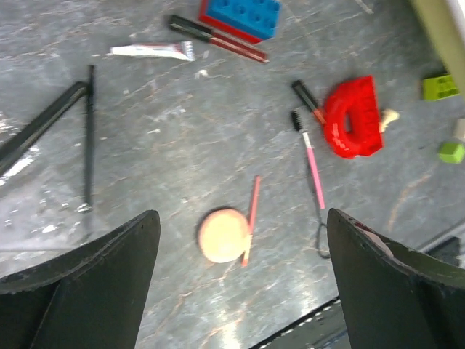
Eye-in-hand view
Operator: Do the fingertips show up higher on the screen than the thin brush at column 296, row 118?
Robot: no
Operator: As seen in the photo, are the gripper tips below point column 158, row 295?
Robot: no
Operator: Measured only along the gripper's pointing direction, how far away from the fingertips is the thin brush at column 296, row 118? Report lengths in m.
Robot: 0.199 meters
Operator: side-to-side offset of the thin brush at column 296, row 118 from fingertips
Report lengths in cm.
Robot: right: 6.0 centimeters
